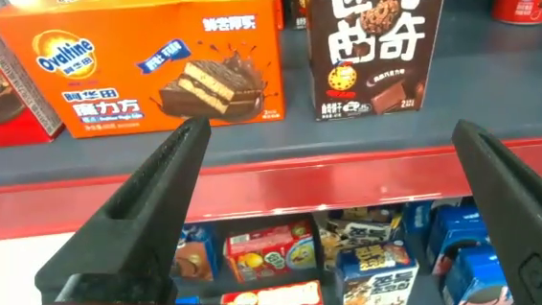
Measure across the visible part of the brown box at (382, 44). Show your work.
Real size ~ 9.2 cm
Opposite edges: (310, 44), (433, 44)
Size in pixels = 433 - 310 = 123 px
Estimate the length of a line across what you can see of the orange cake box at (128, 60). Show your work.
Real size ~ 17.6 cm
Opposite edges: (27, 69), (279, 48)
Size in pixels = sqrt((279 - 27)**2 + (69 - 48)**2) = 253 px
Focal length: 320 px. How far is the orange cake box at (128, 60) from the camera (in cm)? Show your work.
Distance from the camera = focal length * real size / size in pixels = 320 * 17.6 / 253 = 22.3 cm
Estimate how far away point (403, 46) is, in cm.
23.0
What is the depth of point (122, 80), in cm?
23.1
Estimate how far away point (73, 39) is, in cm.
20.8
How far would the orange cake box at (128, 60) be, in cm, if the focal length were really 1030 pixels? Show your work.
Distance from the camera = focal length * real size / size in pixels = 1030 * 17.6 / 253 = 71.7 cm
